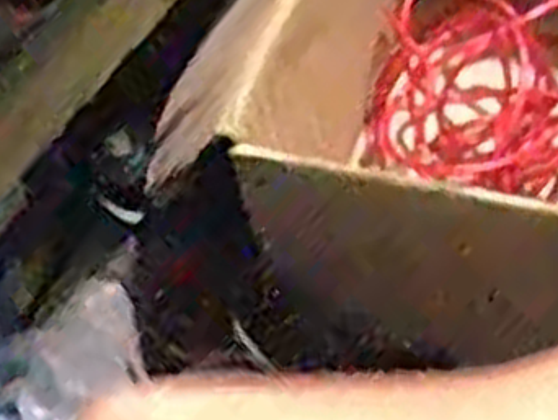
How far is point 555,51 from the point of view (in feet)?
3.29

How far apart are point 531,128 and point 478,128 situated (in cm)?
4.0

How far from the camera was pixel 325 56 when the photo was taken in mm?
1000

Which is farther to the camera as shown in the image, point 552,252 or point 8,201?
point 8,201

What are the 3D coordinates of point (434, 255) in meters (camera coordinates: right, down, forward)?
(0.091, 0.027, 0.737)

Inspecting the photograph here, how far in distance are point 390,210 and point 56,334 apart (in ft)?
0.90

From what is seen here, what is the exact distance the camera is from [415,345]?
770mm

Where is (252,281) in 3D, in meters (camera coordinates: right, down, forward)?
(-0.017, 0.046, 0.810)

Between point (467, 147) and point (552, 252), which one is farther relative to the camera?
point (467, 147)

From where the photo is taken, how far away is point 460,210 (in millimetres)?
720

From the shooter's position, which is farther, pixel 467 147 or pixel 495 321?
pixel 467 147

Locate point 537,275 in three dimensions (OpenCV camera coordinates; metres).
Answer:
(0.148, 0.037, 0.719)

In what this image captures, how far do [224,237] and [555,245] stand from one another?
0.710 feet

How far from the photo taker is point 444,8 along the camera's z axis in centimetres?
100.2

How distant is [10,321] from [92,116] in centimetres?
15.6

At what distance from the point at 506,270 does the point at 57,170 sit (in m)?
0.33

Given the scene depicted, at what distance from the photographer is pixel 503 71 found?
3.249ft

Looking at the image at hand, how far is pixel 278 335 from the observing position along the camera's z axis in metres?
0.81

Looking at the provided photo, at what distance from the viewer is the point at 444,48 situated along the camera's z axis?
101.1 centimetres

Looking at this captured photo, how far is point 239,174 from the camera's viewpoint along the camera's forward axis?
2.536ft

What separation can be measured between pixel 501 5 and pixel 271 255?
310 mm

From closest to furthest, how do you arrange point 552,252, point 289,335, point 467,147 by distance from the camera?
1. point 552,252
2. point 289,335
3. point 467,147

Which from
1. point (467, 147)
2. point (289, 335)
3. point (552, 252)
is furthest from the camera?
point (467, 147)
